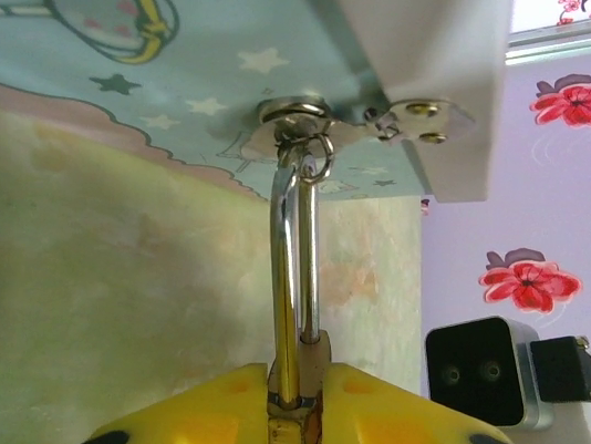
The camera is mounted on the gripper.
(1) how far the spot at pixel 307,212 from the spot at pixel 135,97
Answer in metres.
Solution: 0.034
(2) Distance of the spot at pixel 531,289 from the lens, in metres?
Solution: 0.584
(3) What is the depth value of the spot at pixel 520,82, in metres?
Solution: 0.674
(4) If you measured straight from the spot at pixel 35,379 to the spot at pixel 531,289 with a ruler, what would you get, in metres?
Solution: 0.630
